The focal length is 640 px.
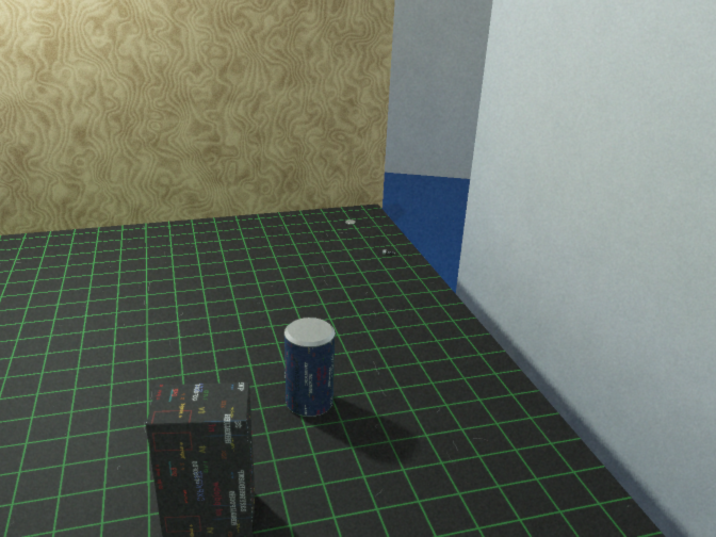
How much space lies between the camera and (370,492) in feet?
2.468

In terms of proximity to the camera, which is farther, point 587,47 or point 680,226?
point 587,47

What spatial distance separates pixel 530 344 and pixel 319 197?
22.92 inches

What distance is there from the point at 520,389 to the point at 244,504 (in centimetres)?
45.4

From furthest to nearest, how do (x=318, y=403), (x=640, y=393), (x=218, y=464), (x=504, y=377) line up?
(x=640, y=393) → (x=504, y=377) → (x=318, y=403) → (x=218, y=464)

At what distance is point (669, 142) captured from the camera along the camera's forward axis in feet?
3.256

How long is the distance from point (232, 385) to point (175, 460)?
93mm

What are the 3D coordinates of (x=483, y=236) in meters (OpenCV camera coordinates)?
(0.307, -0.080, 1.593)

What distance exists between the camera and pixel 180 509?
65.8 cm

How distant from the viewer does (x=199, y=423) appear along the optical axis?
60.8 cm

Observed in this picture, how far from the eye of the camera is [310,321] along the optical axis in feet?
2.792

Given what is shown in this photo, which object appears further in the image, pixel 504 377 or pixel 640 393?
pixel 640 393

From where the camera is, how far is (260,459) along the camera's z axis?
31.06 inches

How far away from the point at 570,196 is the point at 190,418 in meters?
0.891

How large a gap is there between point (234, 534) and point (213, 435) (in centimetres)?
14.1

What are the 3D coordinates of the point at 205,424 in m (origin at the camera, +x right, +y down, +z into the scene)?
(-0.148, 0.151, 0.609)

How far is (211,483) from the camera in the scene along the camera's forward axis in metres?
0.645

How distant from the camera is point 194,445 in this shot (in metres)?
0.620

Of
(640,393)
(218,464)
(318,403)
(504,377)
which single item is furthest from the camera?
(640,393)

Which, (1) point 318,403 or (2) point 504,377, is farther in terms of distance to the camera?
(2) point 504,377

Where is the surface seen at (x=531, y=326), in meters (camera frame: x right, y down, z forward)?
(0.377, 0.127, 1.423)

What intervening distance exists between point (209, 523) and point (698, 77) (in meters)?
0.873

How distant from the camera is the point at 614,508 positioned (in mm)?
753
